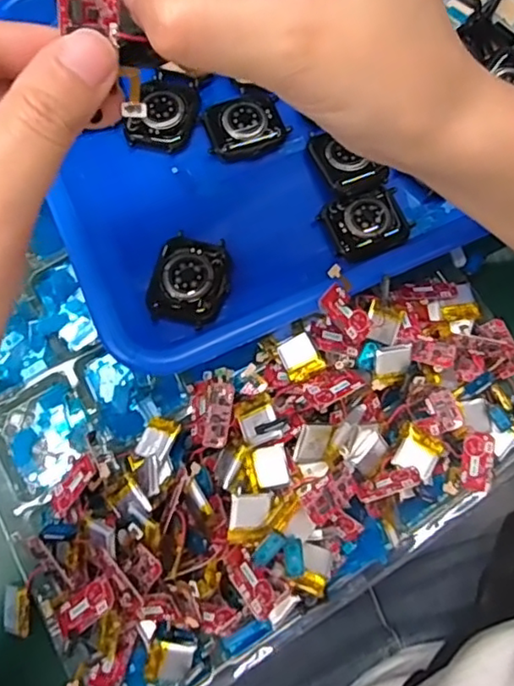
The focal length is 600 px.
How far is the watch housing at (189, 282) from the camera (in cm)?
30.3
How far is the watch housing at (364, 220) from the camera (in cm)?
32.0
